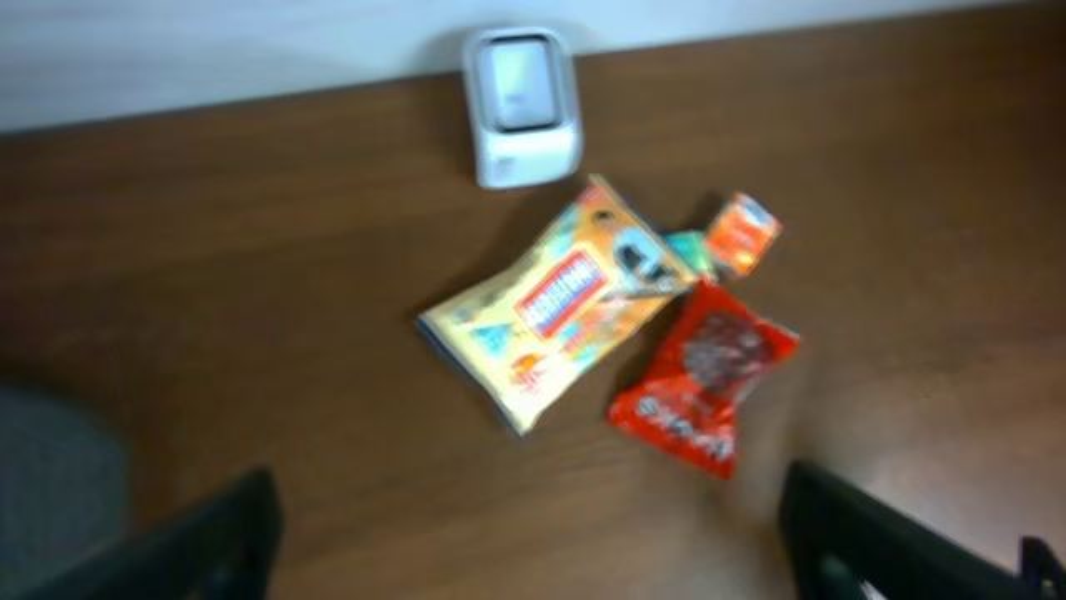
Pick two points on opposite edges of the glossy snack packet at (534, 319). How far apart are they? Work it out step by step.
Physical span ≈ 20.8 cm
Edges: (472, 375), (644, 222)
Apparent span = √((644 - 472)² + (375 - 222)²) = 230 px
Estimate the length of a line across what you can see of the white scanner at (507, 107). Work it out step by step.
Physical span ≈ 10.0 cm
Edges: (470, 112), (577, 98)
Apparent span = √((577 - 470)² + (112 - 98)²) = 108 px
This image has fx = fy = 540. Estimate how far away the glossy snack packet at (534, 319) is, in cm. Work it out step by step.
Depth = focal length × physical span / apparent span = 540 × 20.8 / 230 = 48.8 cm
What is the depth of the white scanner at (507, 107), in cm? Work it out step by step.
Depth = focal length × physical span / apparent span = 540 × 10.0 / 108 = 50.0 cm
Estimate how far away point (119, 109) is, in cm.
50.1
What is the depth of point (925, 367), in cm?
55.9
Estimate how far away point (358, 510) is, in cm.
45.3
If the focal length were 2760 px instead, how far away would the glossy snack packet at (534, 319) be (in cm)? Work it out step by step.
Depth = focal length × physical span / apparent span = 2760 × 20.8 / 230 = 249.6 cm
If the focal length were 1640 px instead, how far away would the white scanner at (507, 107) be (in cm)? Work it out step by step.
Depth = focal length × physical span / apparent span = 1640 × 10.0 / 108 = 151.9 cm
